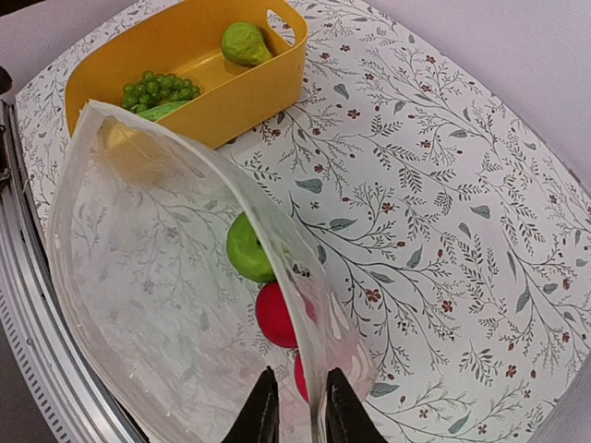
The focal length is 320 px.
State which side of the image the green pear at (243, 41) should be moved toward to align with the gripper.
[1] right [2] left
1
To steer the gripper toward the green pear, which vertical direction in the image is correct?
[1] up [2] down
1
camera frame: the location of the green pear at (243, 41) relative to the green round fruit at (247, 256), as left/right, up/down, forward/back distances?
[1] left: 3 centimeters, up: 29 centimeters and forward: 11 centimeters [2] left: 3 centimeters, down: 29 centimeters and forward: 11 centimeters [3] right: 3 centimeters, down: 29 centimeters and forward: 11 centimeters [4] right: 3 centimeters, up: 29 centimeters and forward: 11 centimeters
1
